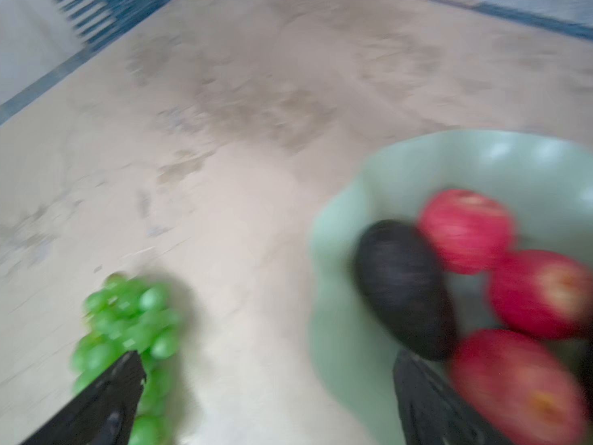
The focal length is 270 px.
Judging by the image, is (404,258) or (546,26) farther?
(546,26)

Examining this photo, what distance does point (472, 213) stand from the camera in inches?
7.62

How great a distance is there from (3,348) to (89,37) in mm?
507

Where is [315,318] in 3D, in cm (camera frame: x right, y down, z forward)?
(1.0, 5.4, 16.7)

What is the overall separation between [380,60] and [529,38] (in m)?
0.162

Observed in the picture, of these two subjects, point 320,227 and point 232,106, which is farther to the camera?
point 232,106

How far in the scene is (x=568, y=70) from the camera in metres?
0.311

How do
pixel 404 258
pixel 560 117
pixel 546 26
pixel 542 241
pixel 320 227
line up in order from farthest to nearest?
pixel 546 26
pixel 560 117
pixel 542 241
pixel 320 227
pixel 404 258

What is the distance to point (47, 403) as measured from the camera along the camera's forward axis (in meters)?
0.214

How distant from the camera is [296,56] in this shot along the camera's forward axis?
1.206 ft

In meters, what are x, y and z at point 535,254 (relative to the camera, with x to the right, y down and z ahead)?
(0.151, 0.019, 0.192)

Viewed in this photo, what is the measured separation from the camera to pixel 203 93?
0.356 metres

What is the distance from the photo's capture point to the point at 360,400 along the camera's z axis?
0.504 feet

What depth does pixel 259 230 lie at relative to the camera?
265 millimetres

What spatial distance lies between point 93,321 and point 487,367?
26.6 centimetres

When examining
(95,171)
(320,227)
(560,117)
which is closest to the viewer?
(320,227)

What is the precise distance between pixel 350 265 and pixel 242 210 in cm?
12.6

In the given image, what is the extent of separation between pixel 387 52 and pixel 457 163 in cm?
20.7

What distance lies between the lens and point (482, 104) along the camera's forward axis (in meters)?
0.303

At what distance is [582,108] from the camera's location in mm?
290

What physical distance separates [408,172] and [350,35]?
0.826 feet

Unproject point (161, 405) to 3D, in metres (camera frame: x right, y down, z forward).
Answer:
(-0.102, 0.129, 0.199)

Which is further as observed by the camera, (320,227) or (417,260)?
(320,227)
